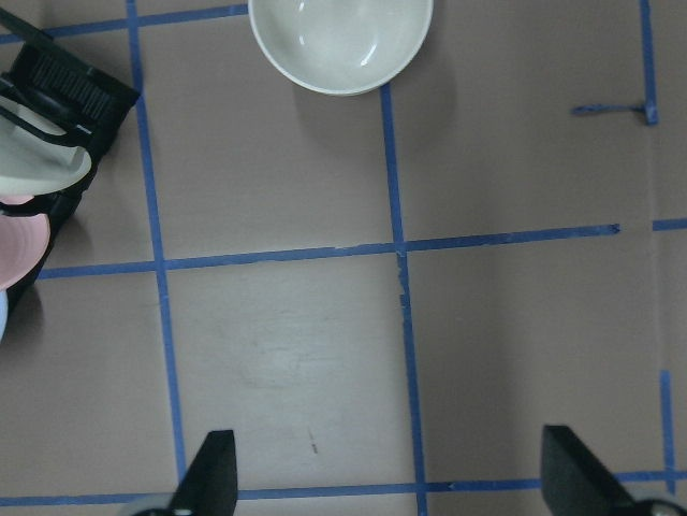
Can you tell if the surface at (646, 102) is more than 1 m away from the camera? Reply YES or NO.
Answer: NO
Judging from the image, how far is the surface at (81, 362) from the surface at (622, 111) in metres? Leave out the unit.
Answer: 0.592
How far does the camera sit from the surface at (290, 174) in metres? Leave out the unit.
Answer: 0.491
How far does the surface at (646, 102) sit from the surface at (572, 267) in metres? Leave out the unit.
Answer: 0.169
Determine the distance from the surface at (290, 174) to the surface at (193, 253). Report lengths in metres. Leave out the unit.
Answer: 0.126
How far away does the surface at (81, 362) sit from the point where this was shot in metres? Leave out the unit.
Answer: 0.513
